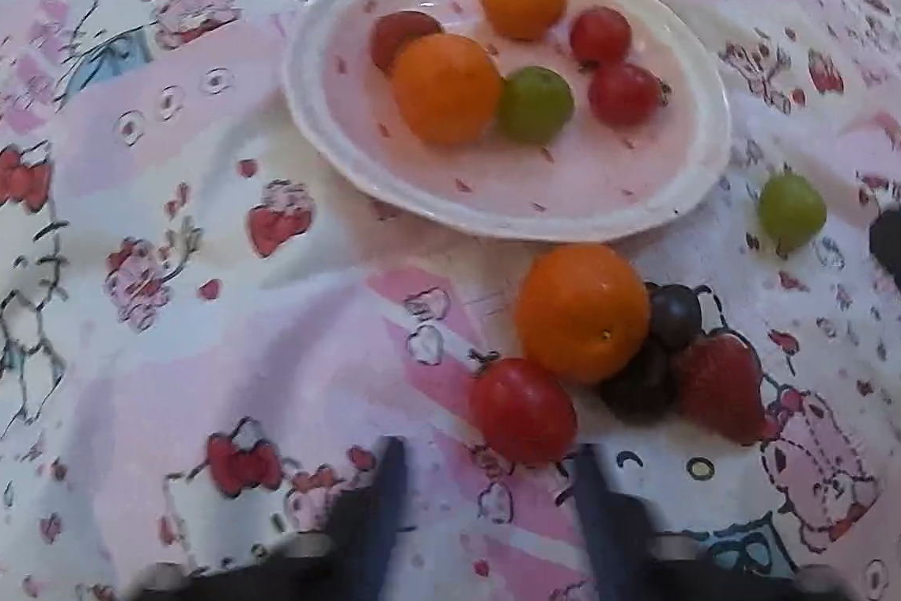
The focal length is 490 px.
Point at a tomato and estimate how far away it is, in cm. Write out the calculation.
Pixel: (522, 410)
Opposite edges: (487, 364), (556, 460)
Size in the image = √((556 − 487)² + (460 − 364)²) = 118 px
Real size ≈ 3.5 cm
Depth = focal length × real size / size in the image = 490 × 3.5 / 118 = 14.5 cm
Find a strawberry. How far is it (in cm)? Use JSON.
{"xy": [720, 374], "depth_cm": 14.2}
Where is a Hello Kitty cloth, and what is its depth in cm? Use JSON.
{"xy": [139, 335], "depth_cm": 13.7}
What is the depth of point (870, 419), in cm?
15.0
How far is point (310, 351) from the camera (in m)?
0.147
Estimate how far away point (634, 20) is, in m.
0.215
